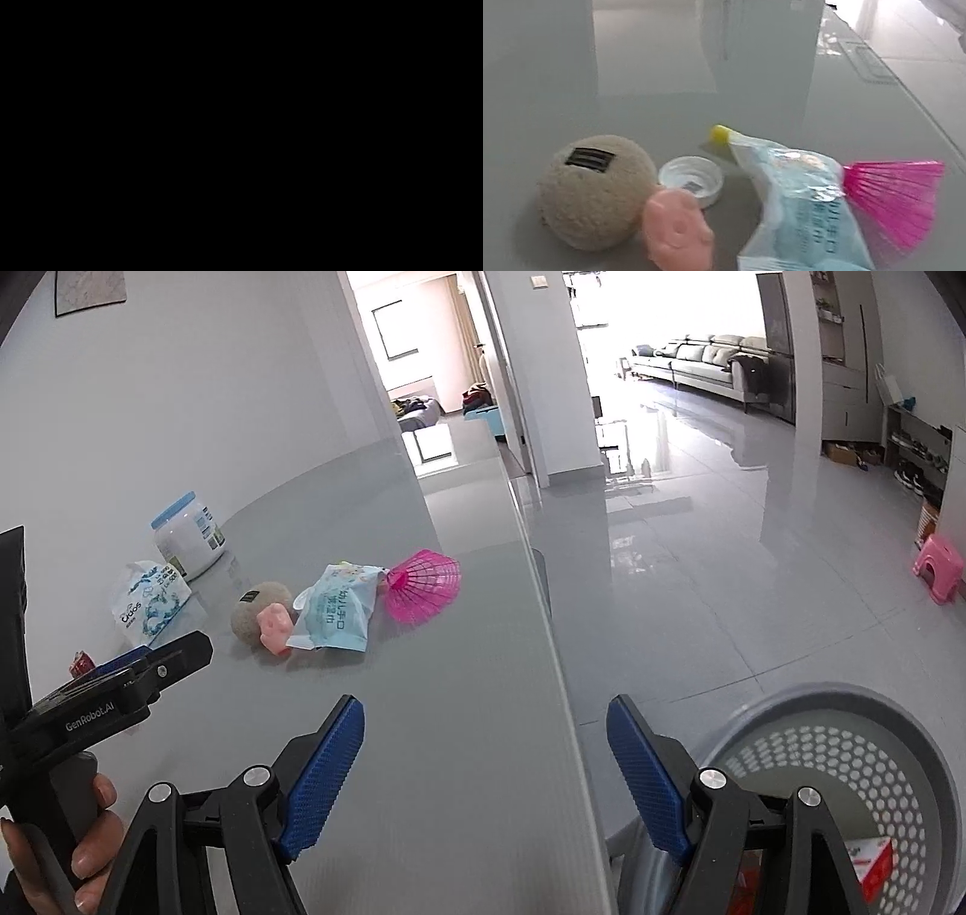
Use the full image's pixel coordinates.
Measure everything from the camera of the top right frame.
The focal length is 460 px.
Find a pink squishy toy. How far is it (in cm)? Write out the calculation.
Position in the image: (679, 236)
Edge pixels: (640, 234), (713, 234)
Span in pixels = 713 - 640 = 73 px
Physical span: about 3.7 cm
Depth = focal length * physical span / span in pixels = 460 * 3.7 / 73 = 23.3 cm
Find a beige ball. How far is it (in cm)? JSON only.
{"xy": [589, 192], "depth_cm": 23.0}
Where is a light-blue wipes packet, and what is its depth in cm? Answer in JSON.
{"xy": [802, 224], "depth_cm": 23.3}
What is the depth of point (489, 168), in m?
0.297
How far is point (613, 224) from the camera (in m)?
0.232
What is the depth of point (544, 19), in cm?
51.2
